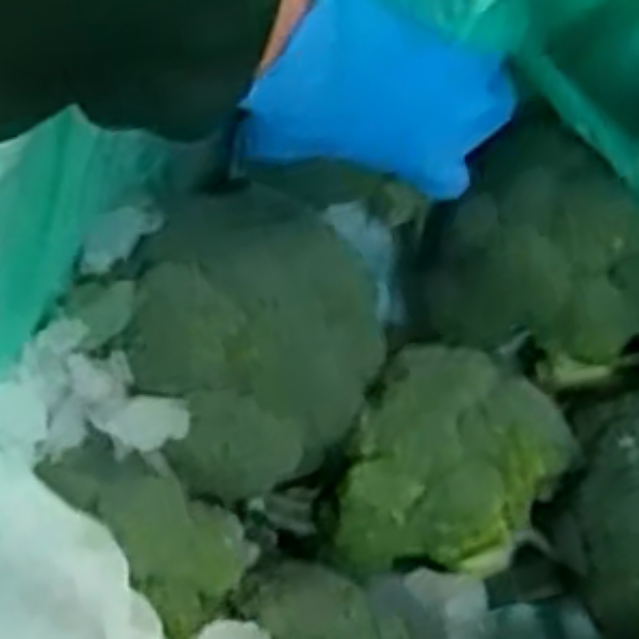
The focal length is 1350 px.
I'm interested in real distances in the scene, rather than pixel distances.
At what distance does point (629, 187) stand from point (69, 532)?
10.96 inches

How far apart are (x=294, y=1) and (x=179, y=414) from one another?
17.2cm

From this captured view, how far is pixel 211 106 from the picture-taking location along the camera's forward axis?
439mm

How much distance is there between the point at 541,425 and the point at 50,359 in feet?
0.70

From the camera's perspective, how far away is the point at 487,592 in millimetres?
625

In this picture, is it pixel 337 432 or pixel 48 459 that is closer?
pixel 48 459

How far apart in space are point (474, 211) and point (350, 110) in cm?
10.0

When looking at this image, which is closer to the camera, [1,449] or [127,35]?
[127,35]

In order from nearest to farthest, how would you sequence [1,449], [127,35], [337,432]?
[127,35]
[1,449]
[337,432]

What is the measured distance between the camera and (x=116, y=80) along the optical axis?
0.41 meters

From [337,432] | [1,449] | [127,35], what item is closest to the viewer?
[127,35]

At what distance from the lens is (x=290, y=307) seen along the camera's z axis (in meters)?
0.56

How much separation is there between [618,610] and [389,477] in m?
0.11

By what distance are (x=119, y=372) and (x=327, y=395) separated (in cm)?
9.1

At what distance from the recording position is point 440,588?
60.4 cm

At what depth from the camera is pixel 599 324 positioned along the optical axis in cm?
58.7

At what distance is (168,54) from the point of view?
41.0cm

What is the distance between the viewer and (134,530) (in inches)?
21.54

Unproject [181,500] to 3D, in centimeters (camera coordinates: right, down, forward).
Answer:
(-5.8, 7.6, 56.4)

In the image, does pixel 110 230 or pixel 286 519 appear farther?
pixel 286 519

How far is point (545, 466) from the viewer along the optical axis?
0.58 metres

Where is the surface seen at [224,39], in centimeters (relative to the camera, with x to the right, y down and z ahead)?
(-2.9, -8.5, 41.6)

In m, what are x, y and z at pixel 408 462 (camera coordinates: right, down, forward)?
(0.038, 0.061, 0.574)
